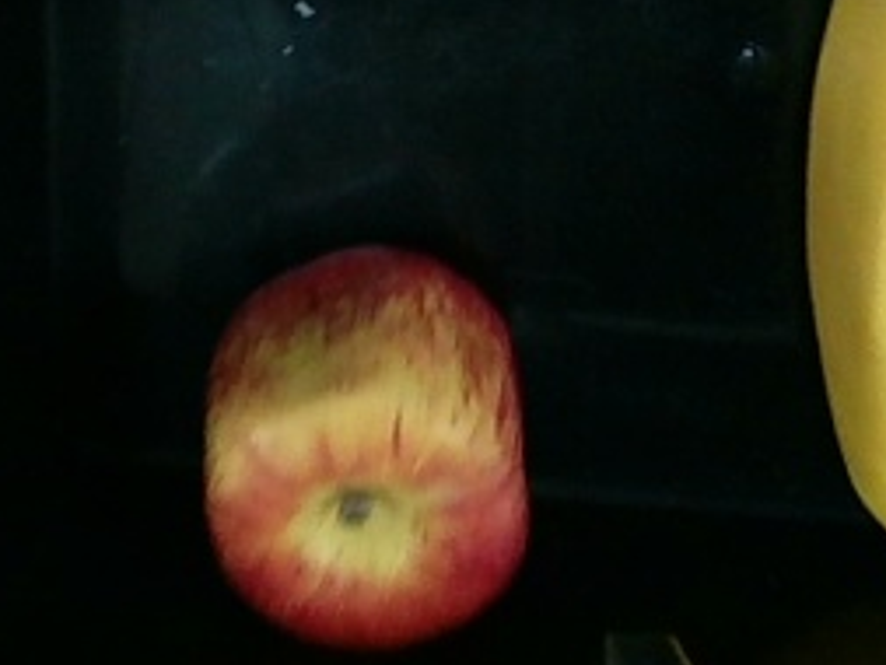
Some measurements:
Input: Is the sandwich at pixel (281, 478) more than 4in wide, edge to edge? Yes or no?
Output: not in the image
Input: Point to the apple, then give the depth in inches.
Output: (369, 442), 9.9in
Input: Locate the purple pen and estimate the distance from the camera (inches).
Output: no purple pen visible
